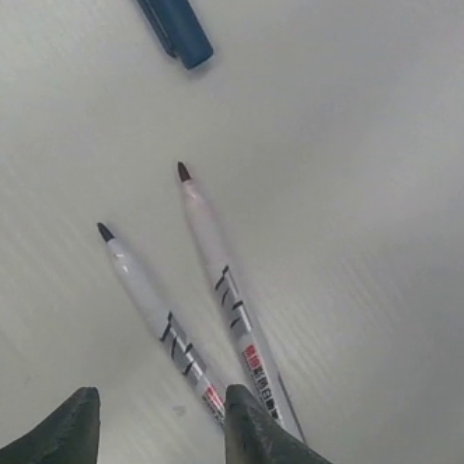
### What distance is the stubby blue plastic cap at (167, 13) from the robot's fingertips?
4.7 inches

